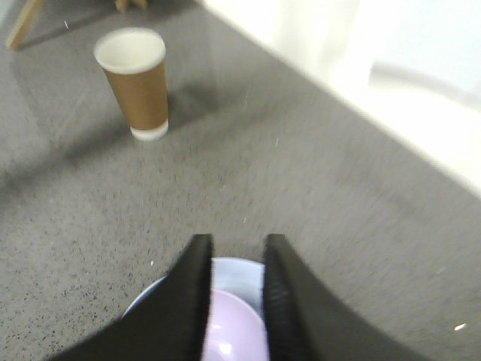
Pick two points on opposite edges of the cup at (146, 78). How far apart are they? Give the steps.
Real span ≈ 7.5 cm
Opposite edges: (115, 94), (165, 70)
Span in pixels = √((165 - 115)² + (94 - 70)²) = 55 px
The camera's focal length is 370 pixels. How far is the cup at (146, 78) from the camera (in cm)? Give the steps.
Depth = focal length × real span / span in pixels = 370 × 7.5 / 55 = 50.5 cm
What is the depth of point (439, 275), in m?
0.441
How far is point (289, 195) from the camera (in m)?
0.511
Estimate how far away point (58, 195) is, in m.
0.498
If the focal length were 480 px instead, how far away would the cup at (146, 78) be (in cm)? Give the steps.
Depth = focal length × real span / span in pixels = 480 × 7.5 / 55 = 65.5 cm
